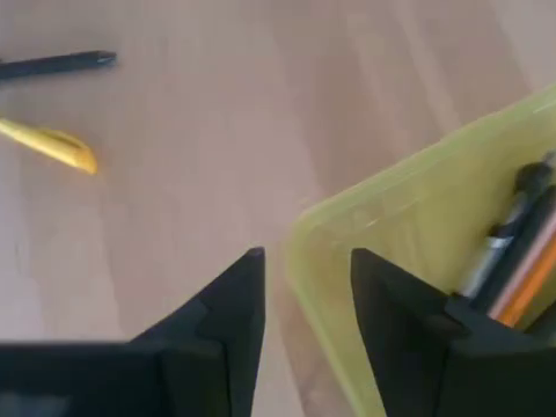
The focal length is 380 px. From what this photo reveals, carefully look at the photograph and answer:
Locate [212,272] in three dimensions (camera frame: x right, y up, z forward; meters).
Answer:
(-0.038, -0.037, 0.218)

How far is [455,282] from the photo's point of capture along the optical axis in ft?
0.678

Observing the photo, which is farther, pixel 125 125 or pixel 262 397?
pixel 125 125

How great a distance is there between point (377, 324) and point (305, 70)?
187 millimetres

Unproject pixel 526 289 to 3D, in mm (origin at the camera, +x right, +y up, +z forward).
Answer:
(130, -42, 197)

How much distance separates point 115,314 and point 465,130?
0.762 feet

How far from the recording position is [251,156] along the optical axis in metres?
0.229

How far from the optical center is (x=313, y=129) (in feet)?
0.749

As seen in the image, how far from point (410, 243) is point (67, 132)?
0.736 feet

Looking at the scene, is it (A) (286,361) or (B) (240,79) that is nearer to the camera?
(A) (286,361)

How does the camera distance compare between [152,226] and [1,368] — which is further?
[152,226]

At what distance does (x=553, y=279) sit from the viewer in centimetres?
20.1

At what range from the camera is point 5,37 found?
25.7 centimetres

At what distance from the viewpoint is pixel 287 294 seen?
8.39 inches

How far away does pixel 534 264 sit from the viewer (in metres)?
0.199

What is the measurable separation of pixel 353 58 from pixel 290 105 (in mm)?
50

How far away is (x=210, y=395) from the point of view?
0.053m

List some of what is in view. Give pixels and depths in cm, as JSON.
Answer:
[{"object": "black pen", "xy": [511, 232], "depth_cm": 20.5}]
